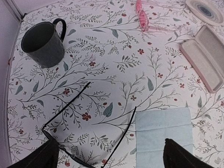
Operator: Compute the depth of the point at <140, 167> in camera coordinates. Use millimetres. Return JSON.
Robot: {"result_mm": 220}
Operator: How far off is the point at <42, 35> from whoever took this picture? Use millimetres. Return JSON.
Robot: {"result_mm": 275}
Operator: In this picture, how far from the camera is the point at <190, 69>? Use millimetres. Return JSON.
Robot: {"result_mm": 294}
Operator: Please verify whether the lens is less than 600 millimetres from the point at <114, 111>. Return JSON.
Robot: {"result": true}
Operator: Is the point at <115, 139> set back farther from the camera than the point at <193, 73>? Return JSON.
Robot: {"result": false}
